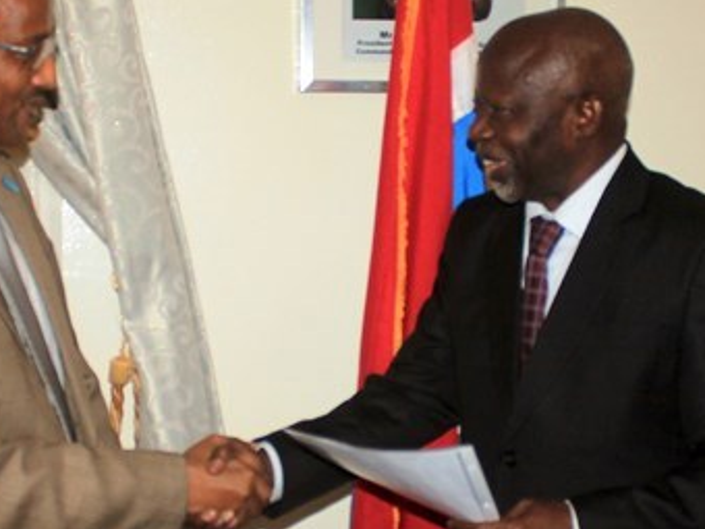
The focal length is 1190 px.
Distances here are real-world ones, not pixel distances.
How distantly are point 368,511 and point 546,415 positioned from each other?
651 mm

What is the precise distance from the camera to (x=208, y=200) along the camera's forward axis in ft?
8.39

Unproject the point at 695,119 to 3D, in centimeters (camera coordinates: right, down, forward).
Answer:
(78, -33, 276)

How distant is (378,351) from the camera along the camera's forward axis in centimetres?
236

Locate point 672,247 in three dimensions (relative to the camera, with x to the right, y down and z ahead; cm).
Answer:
(48, -2, 181)

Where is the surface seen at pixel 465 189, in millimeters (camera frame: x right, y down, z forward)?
(228, -150, 2430)

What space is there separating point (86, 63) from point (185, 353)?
602 millimetres

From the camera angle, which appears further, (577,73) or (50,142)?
(50,142)

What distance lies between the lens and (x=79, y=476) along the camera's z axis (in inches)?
64.5

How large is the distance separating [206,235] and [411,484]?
1.00 metres

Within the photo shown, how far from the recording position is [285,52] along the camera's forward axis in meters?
2.57

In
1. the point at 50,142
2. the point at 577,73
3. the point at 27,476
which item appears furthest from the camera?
the point at 50,142

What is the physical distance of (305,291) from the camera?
262 centimetres

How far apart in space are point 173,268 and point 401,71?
598mm

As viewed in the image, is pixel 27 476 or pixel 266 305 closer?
pixel 27 476

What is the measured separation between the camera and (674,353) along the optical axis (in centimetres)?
180

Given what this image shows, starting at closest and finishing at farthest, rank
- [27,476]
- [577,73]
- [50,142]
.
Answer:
[27,476] → [577,73] → [50,142]

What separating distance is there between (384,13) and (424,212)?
485 millimetres

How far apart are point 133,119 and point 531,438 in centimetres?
103

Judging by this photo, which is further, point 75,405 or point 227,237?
point 227,237

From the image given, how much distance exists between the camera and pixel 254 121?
2.57 m

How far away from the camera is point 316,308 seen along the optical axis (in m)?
2.63

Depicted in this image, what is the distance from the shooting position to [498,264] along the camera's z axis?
2.03 meters
